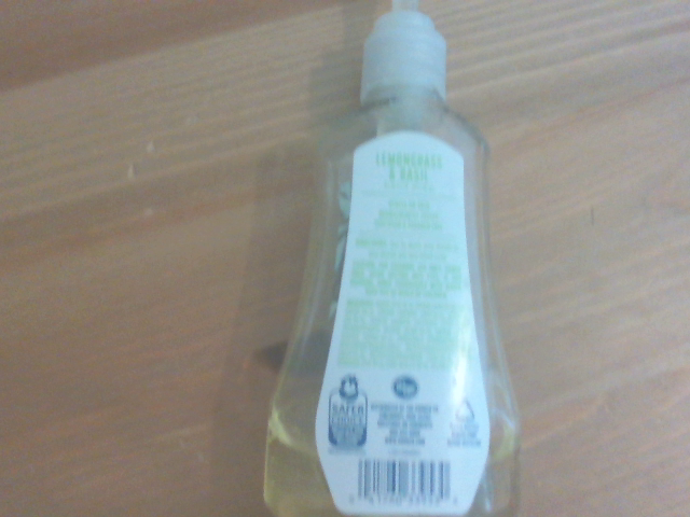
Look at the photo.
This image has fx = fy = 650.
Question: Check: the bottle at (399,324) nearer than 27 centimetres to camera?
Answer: yep

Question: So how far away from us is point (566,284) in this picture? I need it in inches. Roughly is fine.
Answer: I'd estimate 9 inches.

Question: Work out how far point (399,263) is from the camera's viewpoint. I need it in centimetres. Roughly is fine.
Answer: The camera is 18 centimetres from point (399,263).

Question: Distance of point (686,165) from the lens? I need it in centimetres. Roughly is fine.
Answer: Close to 23 centimetres.

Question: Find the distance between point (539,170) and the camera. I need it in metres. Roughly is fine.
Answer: The camera is 0.23 metres from point (539,170).

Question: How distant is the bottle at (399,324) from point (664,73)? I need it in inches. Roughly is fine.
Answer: The distance is about 6 inches.

